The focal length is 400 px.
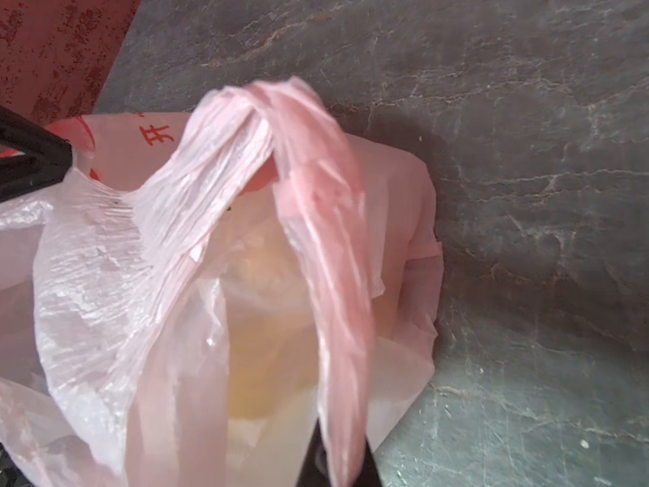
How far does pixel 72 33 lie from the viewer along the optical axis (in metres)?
0.569

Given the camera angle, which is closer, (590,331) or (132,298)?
(132,298)

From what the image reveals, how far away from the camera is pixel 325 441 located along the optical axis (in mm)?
83

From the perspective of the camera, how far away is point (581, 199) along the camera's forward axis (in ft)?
0.718

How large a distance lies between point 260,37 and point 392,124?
0.648 feet

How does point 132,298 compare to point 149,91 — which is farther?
point 149,91

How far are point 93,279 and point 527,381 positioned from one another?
0.209 m

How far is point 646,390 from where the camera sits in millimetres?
190

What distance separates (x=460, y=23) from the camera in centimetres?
28.2

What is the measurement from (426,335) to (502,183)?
98 mm

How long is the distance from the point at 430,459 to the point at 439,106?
8.22 inches

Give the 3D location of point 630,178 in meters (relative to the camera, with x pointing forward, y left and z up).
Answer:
(0.208, -0.162, 0.033)

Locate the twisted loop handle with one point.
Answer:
[311, 208]

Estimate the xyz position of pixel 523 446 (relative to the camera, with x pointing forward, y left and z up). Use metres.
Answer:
(0.211, -0.101, -0.095)

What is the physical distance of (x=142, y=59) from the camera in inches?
20.64

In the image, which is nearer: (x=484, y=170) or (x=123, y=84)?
(x=484, y=170)

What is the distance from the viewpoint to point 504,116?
251 millimetres

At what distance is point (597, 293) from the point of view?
20.7 centimetres
